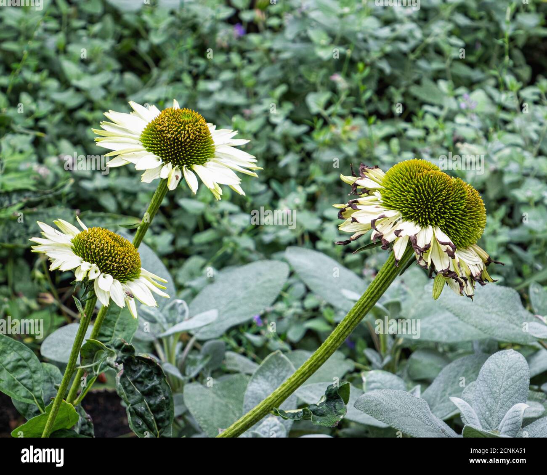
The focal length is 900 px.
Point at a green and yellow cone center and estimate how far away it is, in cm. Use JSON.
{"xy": [435, 201], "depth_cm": 37.3}
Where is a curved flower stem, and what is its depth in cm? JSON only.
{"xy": [136, 242], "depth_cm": 38.3}
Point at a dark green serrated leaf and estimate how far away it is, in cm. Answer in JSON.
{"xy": [142, 391], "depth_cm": 39.2}
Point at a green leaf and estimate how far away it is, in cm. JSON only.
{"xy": [403, 413], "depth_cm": 39.0}
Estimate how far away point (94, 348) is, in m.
0.387
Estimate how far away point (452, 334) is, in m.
0.493
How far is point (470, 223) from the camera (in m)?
0.377
